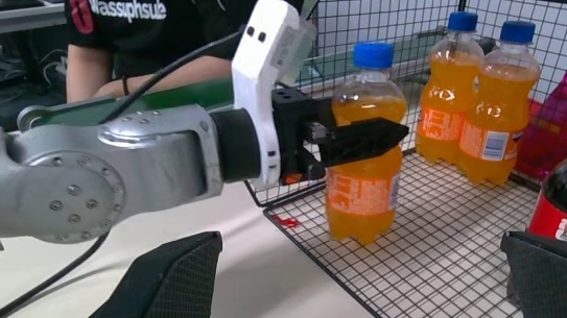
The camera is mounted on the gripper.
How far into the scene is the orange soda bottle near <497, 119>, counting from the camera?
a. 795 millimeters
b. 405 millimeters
b. 405 millimeters
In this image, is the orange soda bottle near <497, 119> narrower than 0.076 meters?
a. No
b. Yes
b. Yes
